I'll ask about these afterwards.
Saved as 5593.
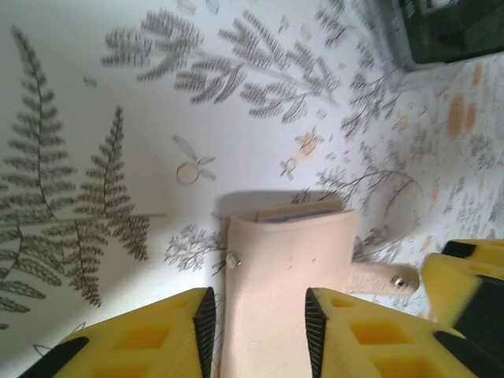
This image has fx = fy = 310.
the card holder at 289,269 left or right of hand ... right
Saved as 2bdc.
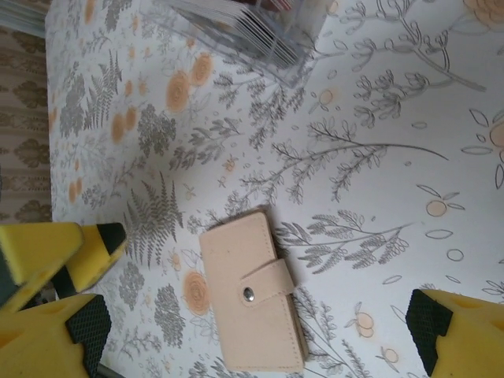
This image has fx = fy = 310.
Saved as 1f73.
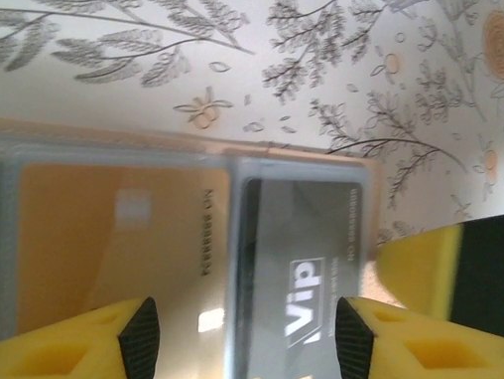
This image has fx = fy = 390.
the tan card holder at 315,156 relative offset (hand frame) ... 2.7 cm right, then 1.3 cm up, then 6.7 cm forward
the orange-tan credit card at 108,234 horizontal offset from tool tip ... 3.6 cm left
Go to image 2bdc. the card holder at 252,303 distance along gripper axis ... 8.6 cm
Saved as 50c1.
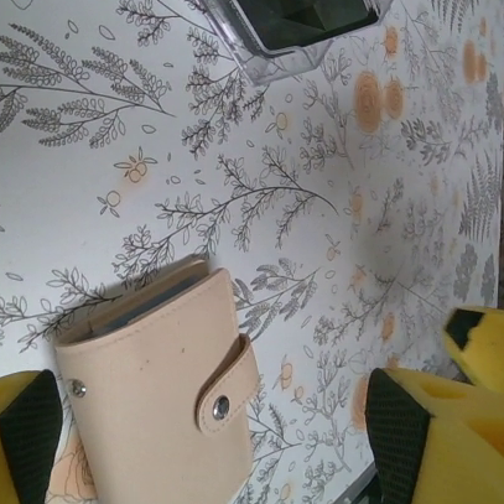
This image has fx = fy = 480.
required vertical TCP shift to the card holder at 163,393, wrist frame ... 6.4 cm down
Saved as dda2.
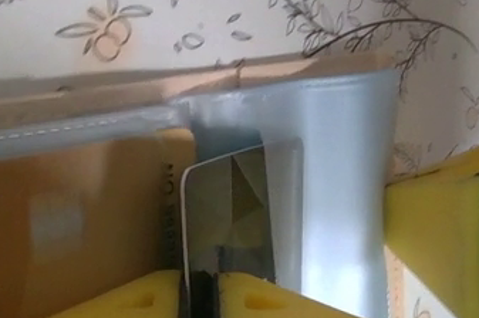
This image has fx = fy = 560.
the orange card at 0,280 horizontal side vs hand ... left
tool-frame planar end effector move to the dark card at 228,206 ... 0.6 cm right, then 0.6 cm up
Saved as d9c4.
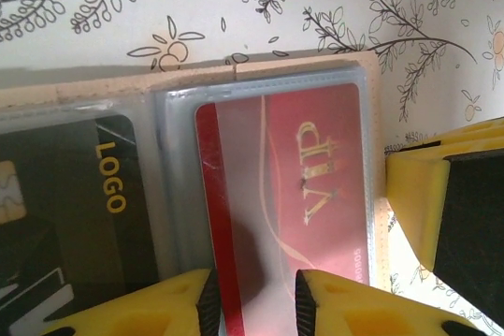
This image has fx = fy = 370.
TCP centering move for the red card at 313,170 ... 1.6 cm right, then 2.1 cm up
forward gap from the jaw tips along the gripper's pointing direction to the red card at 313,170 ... 2.3 cm
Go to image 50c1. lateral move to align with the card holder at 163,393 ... 1.7 cm left
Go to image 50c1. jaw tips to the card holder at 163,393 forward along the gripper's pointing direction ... 6.1 cm
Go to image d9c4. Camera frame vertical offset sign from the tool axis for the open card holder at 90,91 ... up
